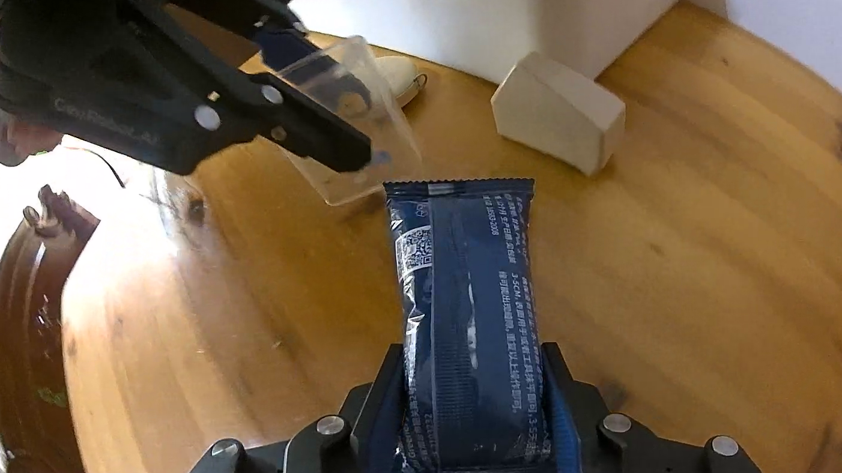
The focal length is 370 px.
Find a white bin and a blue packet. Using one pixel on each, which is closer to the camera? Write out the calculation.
White bin: at (474, 14), depth ≈ 16.9 cm
Blue packet: at (474, 422), depth ≈ 9.0 cm
Depths: 9.0 < 16.9
Closer: blue packet
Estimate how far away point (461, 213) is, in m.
0.119
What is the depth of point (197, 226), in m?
0.206
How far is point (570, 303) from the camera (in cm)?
14.4
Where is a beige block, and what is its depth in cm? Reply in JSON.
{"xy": [548, 108], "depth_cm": 16.1}
